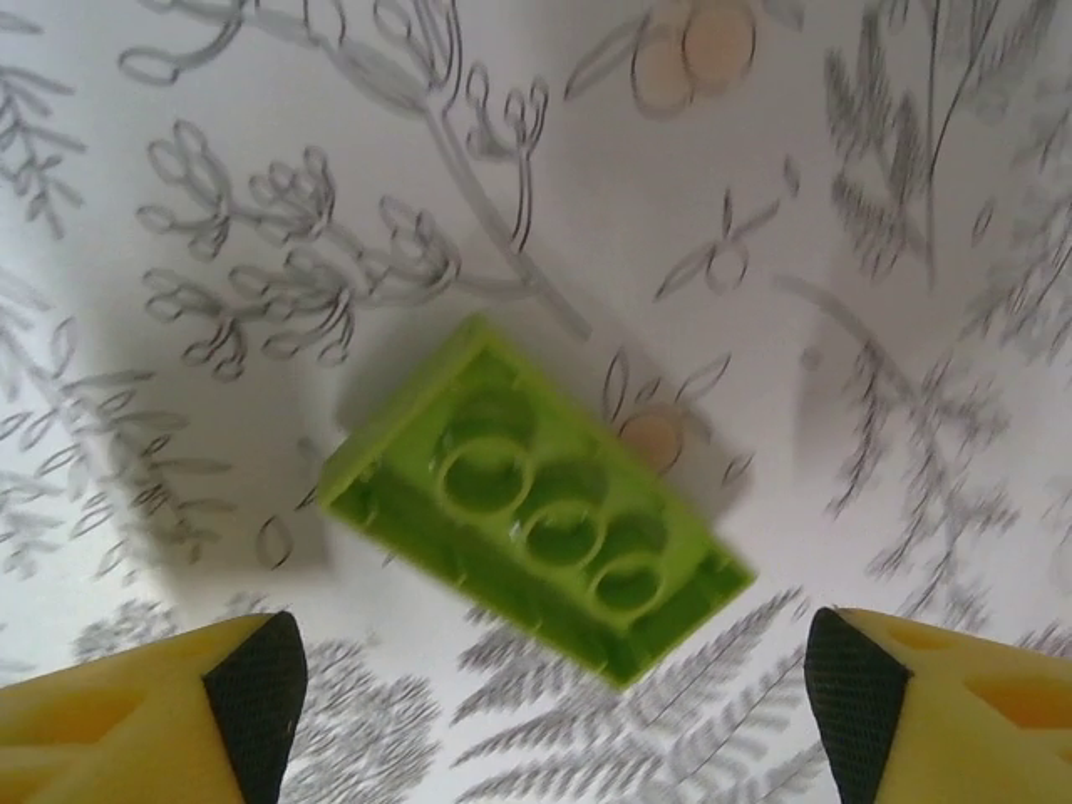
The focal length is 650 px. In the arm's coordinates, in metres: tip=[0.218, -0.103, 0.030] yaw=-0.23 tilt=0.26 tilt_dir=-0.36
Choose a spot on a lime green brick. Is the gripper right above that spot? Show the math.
Lime green brick: at (536, 503)
Spot straight below the gripper: (541, 605)
Gap right in the picture ≈ 0.000 m
Gap up in the picture ≈ 0.017 m
Picture right, in the arm's axes = (cos(yaw), sin(yaw)) = (cos(-0.23), sin(-0.23)) = (0.974, -0.228)
Picture up, in the arm's axes = (-sin(yaw), cos(yaw)) = (0.228, 0.974)
Move = gap right × picture right + gap up × picture up = 0.000 × (0.974, -0.228) + 0.017 × (0.228, 0.974) = (0.004, 0.017) m
Target = tip + move = (0.218, -0.103) + (0.004, 0.017) = (0.222, -0.086) m
Distance to move = √(0.004² + 0.017²) = 0.017 m
Lined up (within 0.02 m)? 0.017 < 0.02, so yes
